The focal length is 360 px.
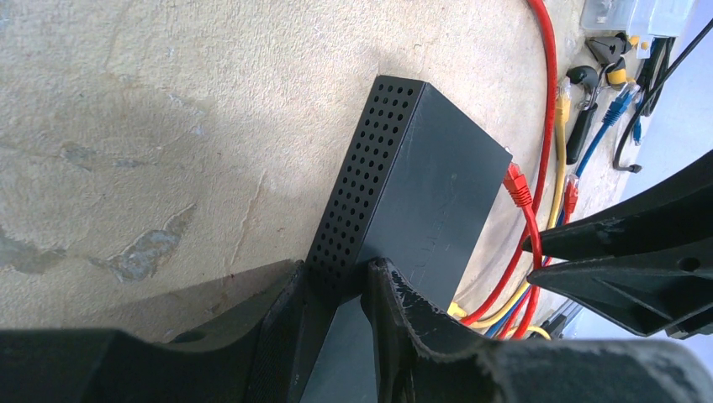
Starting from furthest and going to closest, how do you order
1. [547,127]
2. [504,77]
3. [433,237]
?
[547,127], [504,77], [433,237]

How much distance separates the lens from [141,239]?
104mm

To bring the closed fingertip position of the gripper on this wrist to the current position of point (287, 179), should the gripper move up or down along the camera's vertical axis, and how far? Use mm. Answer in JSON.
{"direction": "up", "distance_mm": 34}

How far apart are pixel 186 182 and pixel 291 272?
0.044 m

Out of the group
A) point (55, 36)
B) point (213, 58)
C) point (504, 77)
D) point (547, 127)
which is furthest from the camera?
point (547, 127)

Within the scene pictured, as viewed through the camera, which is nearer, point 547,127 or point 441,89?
point 441,89

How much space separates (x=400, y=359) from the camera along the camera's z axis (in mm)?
74

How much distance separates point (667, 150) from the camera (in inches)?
24.61

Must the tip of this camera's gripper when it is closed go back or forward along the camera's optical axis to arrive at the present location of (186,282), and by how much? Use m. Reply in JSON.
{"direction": "back", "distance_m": 0.030}

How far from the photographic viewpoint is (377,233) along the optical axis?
0.143 meters

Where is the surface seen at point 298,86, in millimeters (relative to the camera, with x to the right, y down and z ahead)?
(-22, -40, 123)

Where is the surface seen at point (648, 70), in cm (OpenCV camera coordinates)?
(34.3, -16.1, 42.8)

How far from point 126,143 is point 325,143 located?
0.220 feet

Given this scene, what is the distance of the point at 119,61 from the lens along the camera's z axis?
8.7 cm

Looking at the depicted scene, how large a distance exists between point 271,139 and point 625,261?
0.210 m

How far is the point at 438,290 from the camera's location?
19.6cm

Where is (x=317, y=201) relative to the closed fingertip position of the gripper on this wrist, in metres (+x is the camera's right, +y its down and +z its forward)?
(-0.010, -0.025, -0.002)

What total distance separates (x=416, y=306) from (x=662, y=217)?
0.209 m

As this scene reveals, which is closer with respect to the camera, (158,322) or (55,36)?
(55,36)

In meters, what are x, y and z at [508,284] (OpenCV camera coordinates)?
(0.144, 0.078, 0.354)

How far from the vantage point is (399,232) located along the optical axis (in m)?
0.153

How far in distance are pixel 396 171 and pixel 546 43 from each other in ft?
0.575

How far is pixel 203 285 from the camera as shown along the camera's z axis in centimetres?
12.3

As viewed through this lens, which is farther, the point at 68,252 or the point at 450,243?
the point at 450,243

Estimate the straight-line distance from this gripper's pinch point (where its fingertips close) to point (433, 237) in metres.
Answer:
0.050

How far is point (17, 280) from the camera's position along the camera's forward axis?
0.286ft

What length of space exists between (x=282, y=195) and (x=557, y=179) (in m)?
0.307
